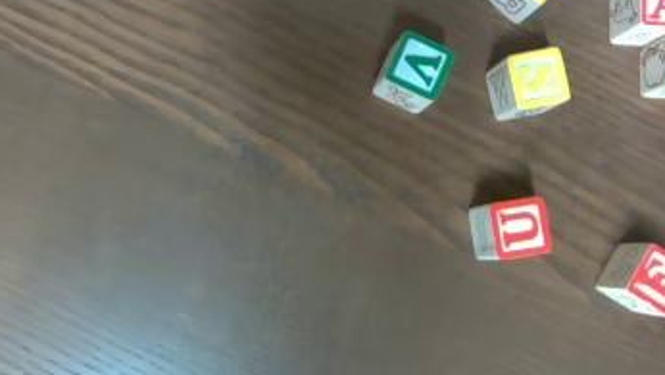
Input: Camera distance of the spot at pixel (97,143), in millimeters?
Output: 345 millimeters
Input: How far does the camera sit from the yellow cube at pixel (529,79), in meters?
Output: 0.357 meters
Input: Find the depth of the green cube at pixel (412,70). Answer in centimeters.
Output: 34.7 centimeters
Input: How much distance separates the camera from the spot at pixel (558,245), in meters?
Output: 0.382 meters
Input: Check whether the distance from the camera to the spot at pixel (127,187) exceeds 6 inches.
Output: Yes
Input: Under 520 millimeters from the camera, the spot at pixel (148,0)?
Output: Yes
